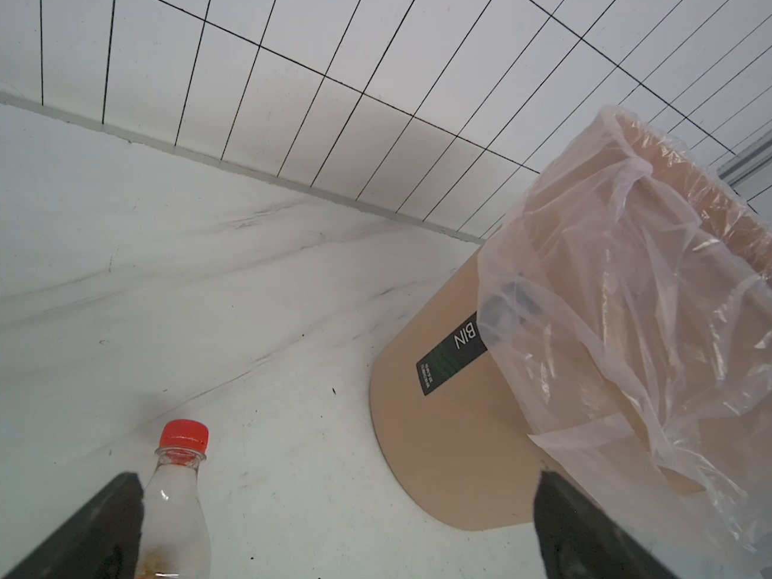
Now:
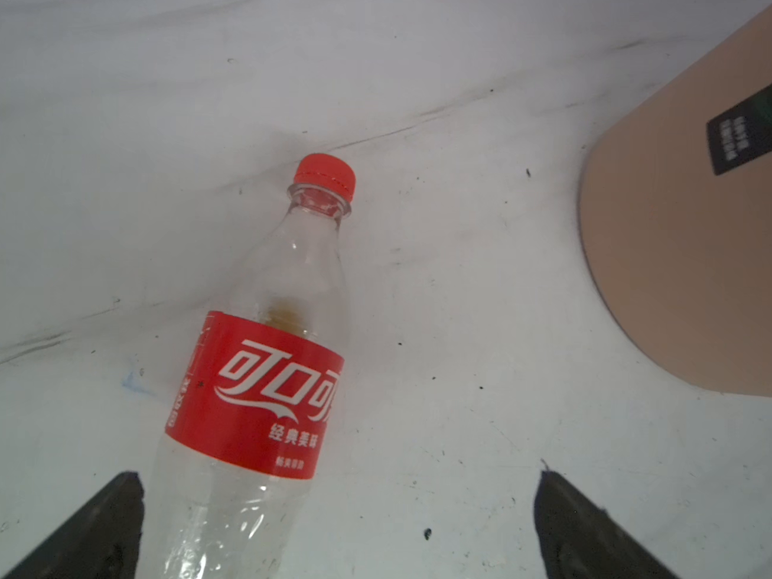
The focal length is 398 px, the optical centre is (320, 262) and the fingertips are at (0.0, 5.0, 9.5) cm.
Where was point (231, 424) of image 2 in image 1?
out of view
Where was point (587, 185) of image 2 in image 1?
[373, 393]
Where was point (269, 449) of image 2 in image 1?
out of view
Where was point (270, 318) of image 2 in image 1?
[145, 571]
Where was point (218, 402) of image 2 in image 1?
out of view
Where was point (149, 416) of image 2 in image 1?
out of view
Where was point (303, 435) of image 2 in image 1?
out of view
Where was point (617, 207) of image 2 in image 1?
[389, 410]
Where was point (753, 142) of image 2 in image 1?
[433, 378]
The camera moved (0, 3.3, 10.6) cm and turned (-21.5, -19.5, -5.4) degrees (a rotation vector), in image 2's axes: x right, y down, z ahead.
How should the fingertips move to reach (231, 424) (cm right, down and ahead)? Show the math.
Same point in image 1: out of view, so can't triangulate
Depth by eye ≈ 14.0 cm
Right of the camera ≈ -3.1 cm
Down from the camera ≈ 5.3 cm
From the fingertips = (right, down, depth) - fingertips = (-3.1, 5.3, 14.0) - (0.0, 5.0, 9.5) = (-3.1, 0.3, 4.5) cm
Between the fingers? no
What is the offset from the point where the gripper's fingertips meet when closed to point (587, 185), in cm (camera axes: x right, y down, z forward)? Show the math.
Same point in image 1: (373, 393)
Lens distortion: small
Corrected for the turn = (373, 393) rotated by (21.5, 19.5, 5.4) degrees = (511, 255)
Disparity in x = 511 - 587 = -76 px
Pixels from centre = 511 - 320 = 191 px
Depth = (focal length · move right - pixels from centre · move ahead) / disparity = (398 · 0 - 191 · 10.6) / (-76) = (0 - 2024.6) / (-76) = -2024.6 / (-76) = 26.6 cm
Right of the camera ≈ 17.8 cm
Down from the camera ≈ -4.8 cm
From the fingertips = (right, down, depth) - fingertips = (17.8, -4.8, 26.6) - (0.0, 5.0, 9.5) = (17.8, -9.8, 17.1) cm
Between the fingers? no
